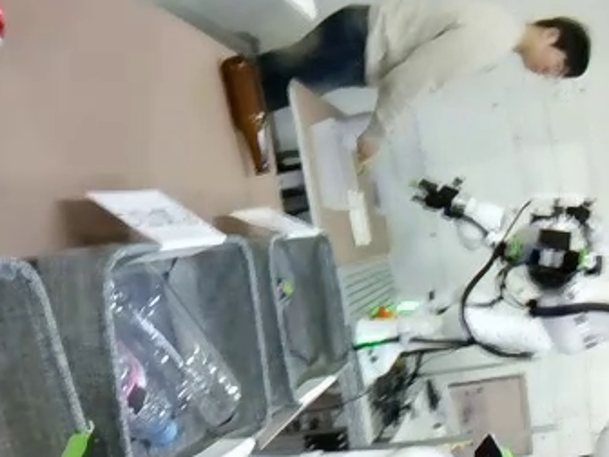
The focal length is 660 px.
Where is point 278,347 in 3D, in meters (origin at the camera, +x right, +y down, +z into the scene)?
(-0.031, 0.145, 0.795)

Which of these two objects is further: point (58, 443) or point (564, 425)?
point (564, 425)

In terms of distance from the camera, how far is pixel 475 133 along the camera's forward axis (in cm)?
359.2

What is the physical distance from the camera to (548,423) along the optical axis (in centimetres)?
314.3

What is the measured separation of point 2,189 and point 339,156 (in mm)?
1922

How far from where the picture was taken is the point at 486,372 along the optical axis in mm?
2908

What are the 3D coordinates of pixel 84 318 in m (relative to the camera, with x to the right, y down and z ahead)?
(-0.165, 0.066, 0.471)

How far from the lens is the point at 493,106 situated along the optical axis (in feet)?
11.638

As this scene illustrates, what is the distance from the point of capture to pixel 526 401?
285.2 centimetres

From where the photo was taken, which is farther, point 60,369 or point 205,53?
point 205,53

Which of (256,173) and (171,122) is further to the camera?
(256,173)

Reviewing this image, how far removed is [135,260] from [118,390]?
128mm

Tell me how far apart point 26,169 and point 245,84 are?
55.3 cm

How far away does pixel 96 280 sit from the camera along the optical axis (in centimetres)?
47.2

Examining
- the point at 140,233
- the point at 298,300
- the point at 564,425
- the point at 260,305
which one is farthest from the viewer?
the point at 564,425

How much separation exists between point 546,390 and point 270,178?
8.461 ft

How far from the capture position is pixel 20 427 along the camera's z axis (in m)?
0.417

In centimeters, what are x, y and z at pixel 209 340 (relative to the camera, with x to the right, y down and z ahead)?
(-10.8, 12.7, 73.9)

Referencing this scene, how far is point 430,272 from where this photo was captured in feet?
11.665

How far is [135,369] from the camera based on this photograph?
55.0cm

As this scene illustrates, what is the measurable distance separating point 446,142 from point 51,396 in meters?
3.440

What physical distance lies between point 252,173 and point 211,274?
0.370 meters

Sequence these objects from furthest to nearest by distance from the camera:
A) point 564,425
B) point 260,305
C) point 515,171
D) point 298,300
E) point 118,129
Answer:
1. point 515,171
2. point 564,425
3. point 298,300
4. point 260,305
5. point 118,129
